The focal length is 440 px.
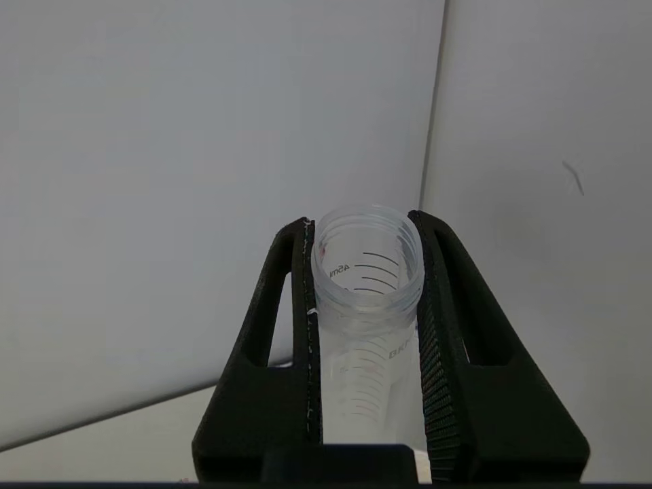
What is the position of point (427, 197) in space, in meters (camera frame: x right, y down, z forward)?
(0.078, -0.036, 0.342)

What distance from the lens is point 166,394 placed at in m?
0.39

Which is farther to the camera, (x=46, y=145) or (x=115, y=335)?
(x=115, y=335)

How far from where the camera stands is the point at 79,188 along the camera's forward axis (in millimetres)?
250

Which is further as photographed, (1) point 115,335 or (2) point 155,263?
(1) point 115,335

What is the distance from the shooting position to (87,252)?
27.8cm

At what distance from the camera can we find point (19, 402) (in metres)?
0.34

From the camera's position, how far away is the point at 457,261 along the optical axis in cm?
14.3

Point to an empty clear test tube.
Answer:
[363,298]

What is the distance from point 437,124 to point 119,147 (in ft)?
0.65

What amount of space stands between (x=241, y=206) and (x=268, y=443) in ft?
0.72

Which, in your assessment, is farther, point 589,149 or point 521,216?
point 521,216

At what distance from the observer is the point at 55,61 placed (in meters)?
0.21

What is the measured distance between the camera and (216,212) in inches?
11.50

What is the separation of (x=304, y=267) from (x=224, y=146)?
148mm

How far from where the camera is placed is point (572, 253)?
0.694ft

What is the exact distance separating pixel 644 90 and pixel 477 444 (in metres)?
0.15

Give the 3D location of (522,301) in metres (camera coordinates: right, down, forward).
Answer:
(0.116, 0.034, 0.260)
